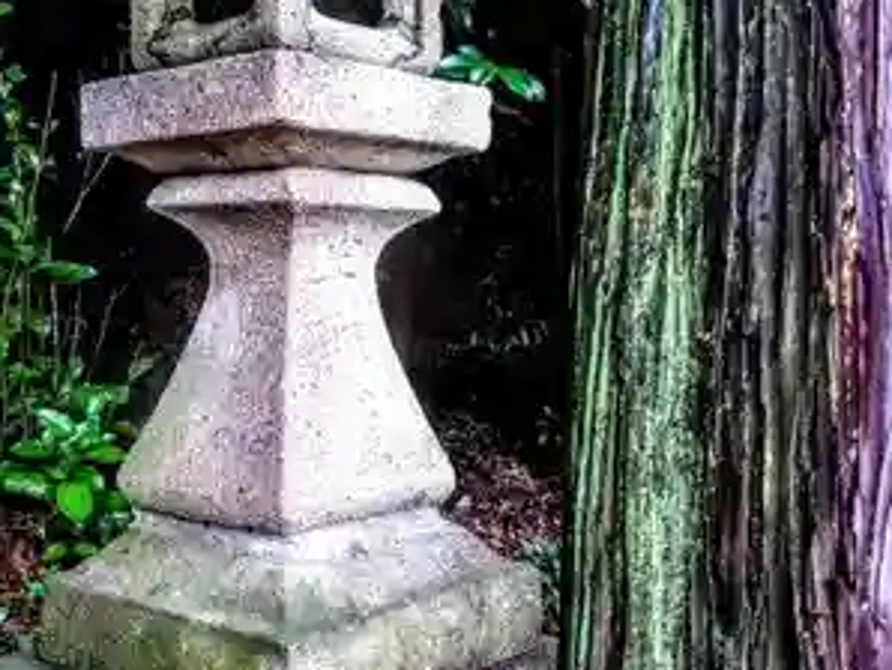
How much distance separates the camera from the lantern base at column 291, row 617?
A. 4.68 m B. 2.37 m

B.

